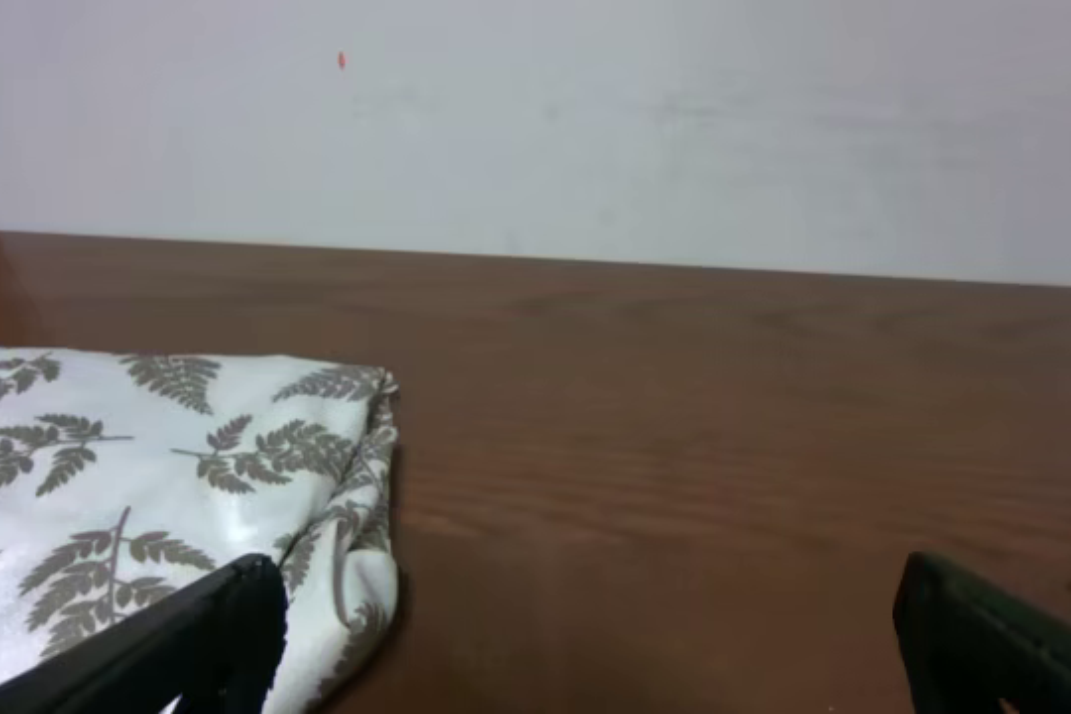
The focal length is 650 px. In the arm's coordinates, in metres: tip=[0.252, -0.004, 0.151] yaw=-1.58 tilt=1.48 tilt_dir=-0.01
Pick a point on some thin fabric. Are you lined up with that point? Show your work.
Thin fabric: pixel (141, 467)
Spot straight below the gripper: below the image
Error right in the image ≈ -0.175 m
Error up in the image ≈ 0.139 m
Image right, in the arm's axes = (cos(yaw), sin(yaw)) = (cos(-1.58), sin(-1.58)) = (-0.009, -1.000)
Image up, in the arm's axes = (-sin(yaw), cos(yaw)) = (1.000, -0.009)
Move = error right × image right + error up × image up = -0.175 × (-0.009, -1.000) + 0.139 × (1.000, -0.009) = (0.141, 0.174) m
Target = tip + move = (0.252, -0.004) + (0.141, 0.174) = (0.393, 0.170) m
Distance to move = √(0.141² + 0.174²) = 0.224 m
Lined up (within 0.02 m)? 0.224 ≥ 0.02, so no
